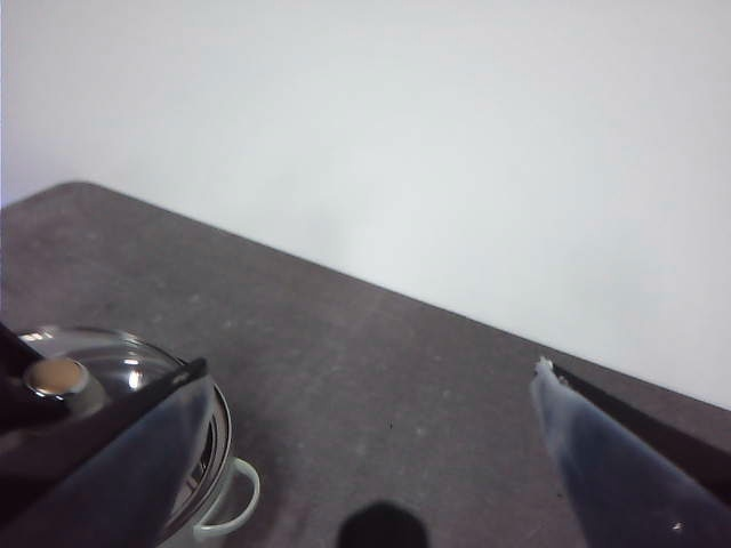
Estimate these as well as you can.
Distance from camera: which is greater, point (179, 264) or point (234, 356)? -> point (179, 264)
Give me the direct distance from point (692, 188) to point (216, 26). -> roughly 28.2 in
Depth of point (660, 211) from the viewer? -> Estimated at 27.6 in.
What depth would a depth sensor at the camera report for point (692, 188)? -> Somewhere near 26.4 in.
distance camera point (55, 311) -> Close to 29.1 in.
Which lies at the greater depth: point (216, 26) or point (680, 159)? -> Point (216, 26) lies farther out.
